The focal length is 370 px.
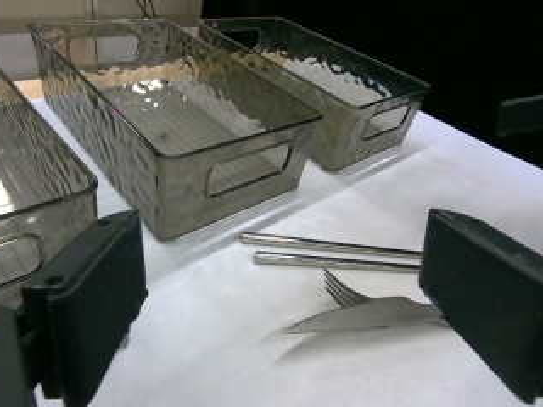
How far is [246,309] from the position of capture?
9.45 inches

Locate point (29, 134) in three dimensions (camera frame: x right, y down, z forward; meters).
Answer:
(-0.176, -0.050, 0.259)

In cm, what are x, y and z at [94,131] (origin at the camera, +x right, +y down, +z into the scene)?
(-14.6, -5.9, 29.6)

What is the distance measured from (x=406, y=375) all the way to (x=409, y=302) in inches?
1.87

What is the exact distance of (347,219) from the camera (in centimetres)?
33.4

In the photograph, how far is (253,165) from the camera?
35.5cm

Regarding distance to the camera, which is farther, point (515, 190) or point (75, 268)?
point (515, 190)

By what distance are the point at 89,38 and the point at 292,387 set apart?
397 mm

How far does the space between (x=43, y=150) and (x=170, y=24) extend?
0.26m

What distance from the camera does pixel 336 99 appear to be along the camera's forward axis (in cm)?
35.0

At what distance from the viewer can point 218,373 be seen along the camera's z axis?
8.00 inches

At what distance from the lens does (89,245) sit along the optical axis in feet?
0.25

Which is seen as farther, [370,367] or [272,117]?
[272,117]

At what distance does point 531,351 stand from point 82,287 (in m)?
0.08

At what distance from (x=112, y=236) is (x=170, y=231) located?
7.36 inches

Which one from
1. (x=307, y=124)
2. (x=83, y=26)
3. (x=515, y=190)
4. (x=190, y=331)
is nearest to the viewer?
(x=190, y=331)

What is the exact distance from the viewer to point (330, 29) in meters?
1.00

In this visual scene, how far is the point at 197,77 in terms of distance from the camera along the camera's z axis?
425mm

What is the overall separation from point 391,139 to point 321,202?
15.2 centimetres

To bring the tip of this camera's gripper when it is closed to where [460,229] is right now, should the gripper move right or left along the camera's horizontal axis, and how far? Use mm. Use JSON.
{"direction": "right", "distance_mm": 34}

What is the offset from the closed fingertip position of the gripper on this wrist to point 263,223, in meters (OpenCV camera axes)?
(-0.011, 0.009, 0.195)

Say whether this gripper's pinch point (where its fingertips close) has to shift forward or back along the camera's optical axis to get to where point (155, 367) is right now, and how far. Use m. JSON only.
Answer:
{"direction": "forward", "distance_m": 0.084}

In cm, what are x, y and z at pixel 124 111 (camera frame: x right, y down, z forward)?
(-16.2, -10.2, 39.9)

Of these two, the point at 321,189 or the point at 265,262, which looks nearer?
the point at 265,262

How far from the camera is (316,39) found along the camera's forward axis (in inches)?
20.71

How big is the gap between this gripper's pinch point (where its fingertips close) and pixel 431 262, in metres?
0.04

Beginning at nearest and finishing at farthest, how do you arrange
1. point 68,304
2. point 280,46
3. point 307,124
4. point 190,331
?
point 68,304
point 190,331
point 307,124
point 280,46
